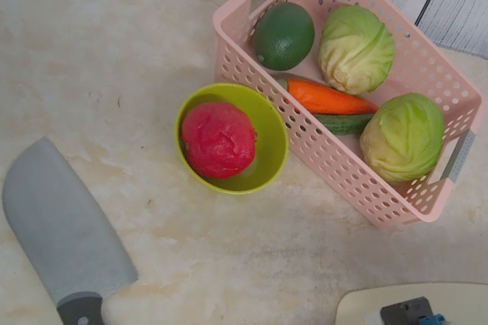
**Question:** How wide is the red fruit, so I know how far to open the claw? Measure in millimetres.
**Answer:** My estimate is 66 mm.

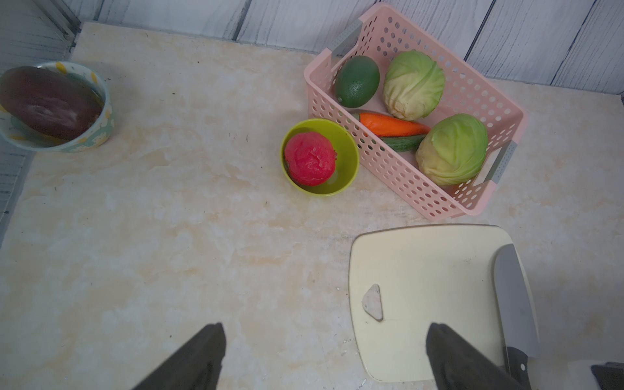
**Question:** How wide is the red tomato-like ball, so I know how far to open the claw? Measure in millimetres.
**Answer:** My estimate is 64 mm.

